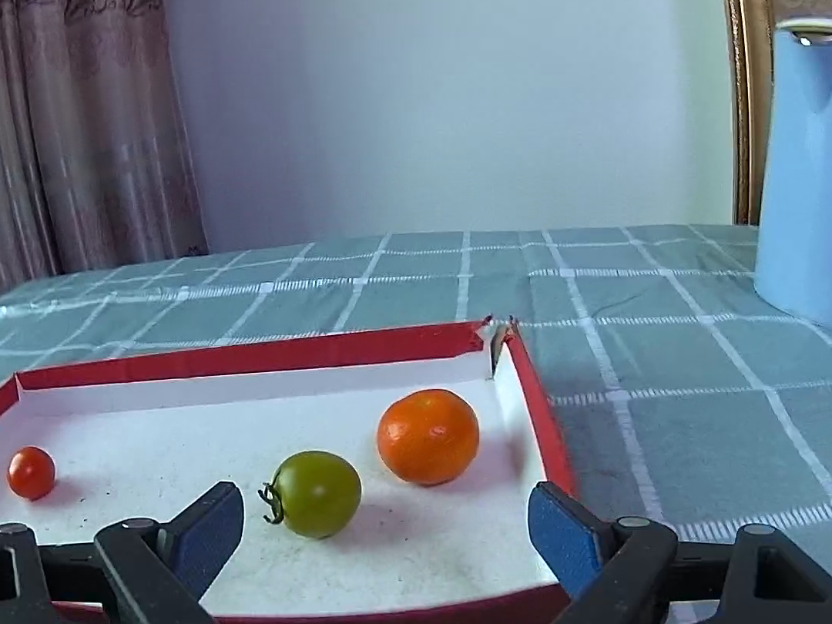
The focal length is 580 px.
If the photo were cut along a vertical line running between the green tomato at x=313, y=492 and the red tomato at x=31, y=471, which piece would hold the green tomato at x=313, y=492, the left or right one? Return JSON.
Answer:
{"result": "right"}
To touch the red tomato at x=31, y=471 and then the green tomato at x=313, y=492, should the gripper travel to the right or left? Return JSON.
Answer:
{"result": "right"}
